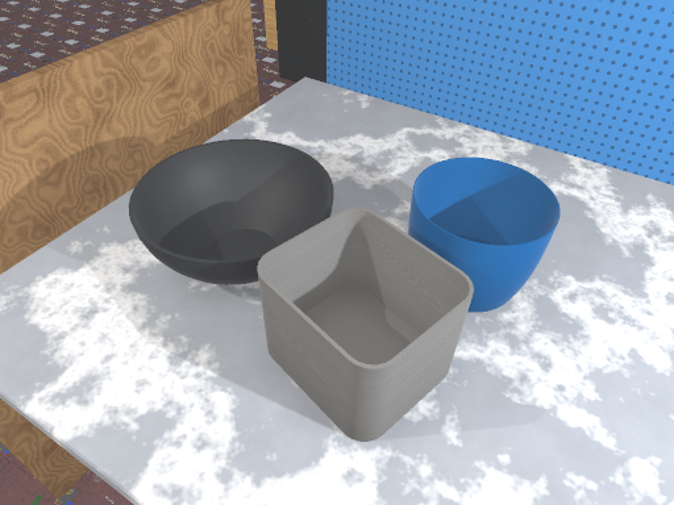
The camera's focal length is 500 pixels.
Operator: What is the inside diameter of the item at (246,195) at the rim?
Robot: 22 cm
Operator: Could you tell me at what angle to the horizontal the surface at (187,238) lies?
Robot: 41°
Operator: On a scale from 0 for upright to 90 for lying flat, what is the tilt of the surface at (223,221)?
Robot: 53°
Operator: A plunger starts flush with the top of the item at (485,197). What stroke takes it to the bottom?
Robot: 11 cm
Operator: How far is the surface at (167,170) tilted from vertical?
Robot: 10°
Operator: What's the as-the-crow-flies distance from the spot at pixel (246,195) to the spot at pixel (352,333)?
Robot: 25 cm
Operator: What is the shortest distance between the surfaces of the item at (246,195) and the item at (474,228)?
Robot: 9 cm
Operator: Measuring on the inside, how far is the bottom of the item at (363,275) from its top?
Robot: 12 cm
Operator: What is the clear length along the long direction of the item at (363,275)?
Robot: 15 cm
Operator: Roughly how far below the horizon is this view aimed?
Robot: 44°
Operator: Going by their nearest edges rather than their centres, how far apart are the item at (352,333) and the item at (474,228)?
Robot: 3 cm
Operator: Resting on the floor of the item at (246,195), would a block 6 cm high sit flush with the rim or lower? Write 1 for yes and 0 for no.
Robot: 1
